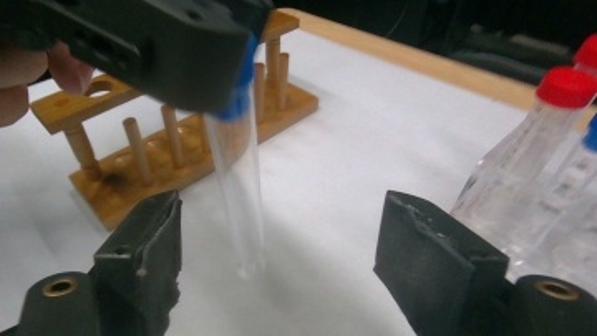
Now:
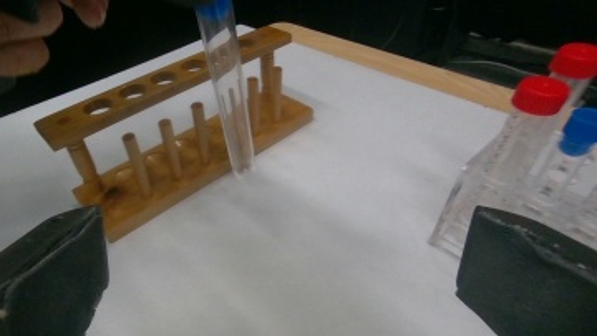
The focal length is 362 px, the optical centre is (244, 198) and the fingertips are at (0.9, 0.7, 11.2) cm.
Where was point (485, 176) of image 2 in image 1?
[500, 171]
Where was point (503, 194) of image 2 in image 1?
[517, 190]
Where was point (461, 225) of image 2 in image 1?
[471, 221]
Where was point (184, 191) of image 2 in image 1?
[186, 179]
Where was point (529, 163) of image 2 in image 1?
[546, 159]
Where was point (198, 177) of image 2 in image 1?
[200, 165]
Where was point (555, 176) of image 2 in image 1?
[574, 174]
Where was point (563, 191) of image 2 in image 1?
[583, 188]
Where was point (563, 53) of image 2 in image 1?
[588, 45]
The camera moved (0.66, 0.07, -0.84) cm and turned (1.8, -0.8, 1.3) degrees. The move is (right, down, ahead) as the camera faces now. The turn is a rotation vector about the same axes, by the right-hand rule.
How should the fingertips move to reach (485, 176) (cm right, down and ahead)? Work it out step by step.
In image 1: (500, 171)
Lens distortion: small
With the camera's turn undone = (500, 171) rotated by (-1.8, 0.8, -1.3) degrees = (507, 176)
Shift in x = 507 - 485 = 22 px
Pixels from centre = 507 - 244 = 263 px
Depth = (focal length · move right - pixels from centre · move ahead) / shift = (362 · 0.66 - 263 · (-0.84)) / 22 = (238.92 - (-220.92)) / 22 = 459.84 / 22 = 20.9 cm
Right of the camera = (x - centre x) · depth / focal length = (485 - 244) · 20.9 / 362 = 13.9 cm
Down from the camera = (y - centre y) · depth / focal length = (176 - 198) · 20.9 / 362 = -1.3 cm
From the fingertips = (right, down, depth) - fingertips = (13.9, -1.3, 20.9) - (0.9, 0.7, 11.2) = (13.0, -2.0, 9.7) cm
Would the fingertips close on that exact spot? no
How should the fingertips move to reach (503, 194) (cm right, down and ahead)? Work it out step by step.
In image 1: (517, 190)
Lens distortion: small
With the camera's turn undone = (517, 190) rotated by (-1.8, 0.8, -1.3) degrees = (525, 195)
Shift in x = 525 - 503 = 22 px
Pixels from centre = 525 - 244 = 281 px
Depth = (focal length · move right - pixels from centre · move ahead) / shift = (362 · 0.66 - 281 · (-0.84)) / 22 = (238.92 - (-236.04)) / 22 = 474.96 / 22 = 21.6 cm
Right of the camera ≈ 15.6 cm
Down from the camera ≈ -0.2 cm
From the fingertips = (right, down, depth) - fingertips = (15.6, -0.2, 21.6) - (0.9, 0.7, 11.2) = (14.7, -0.9, 10.4) cm
Would the fingertips close on that exact spot? no
